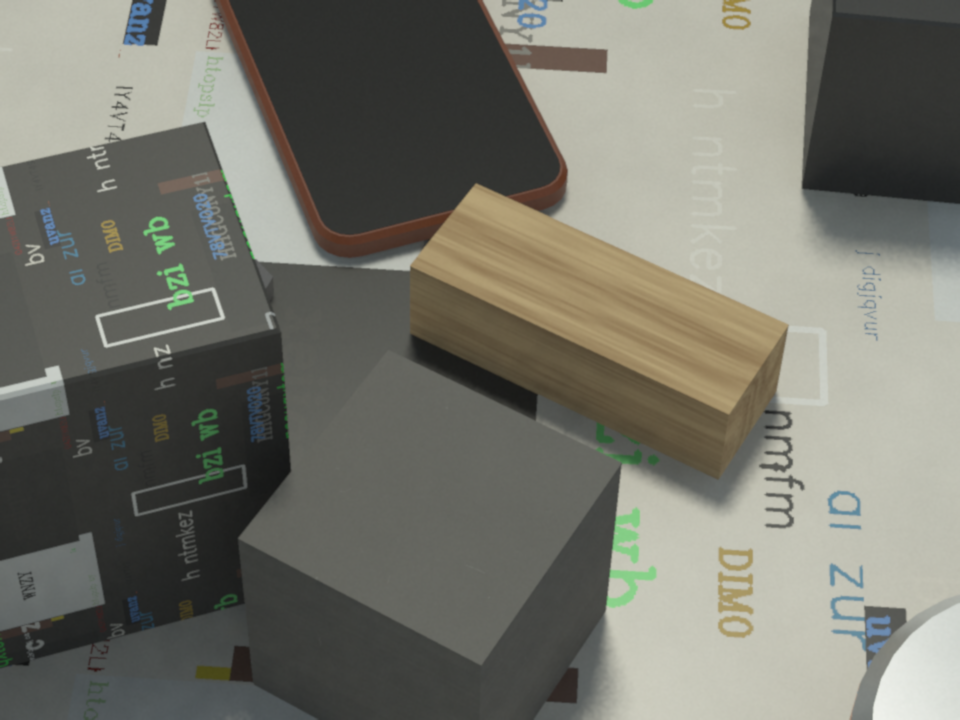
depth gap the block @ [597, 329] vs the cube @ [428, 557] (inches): 3.1
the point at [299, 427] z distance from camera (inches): 23.7
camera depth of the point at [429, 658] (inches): 19.8
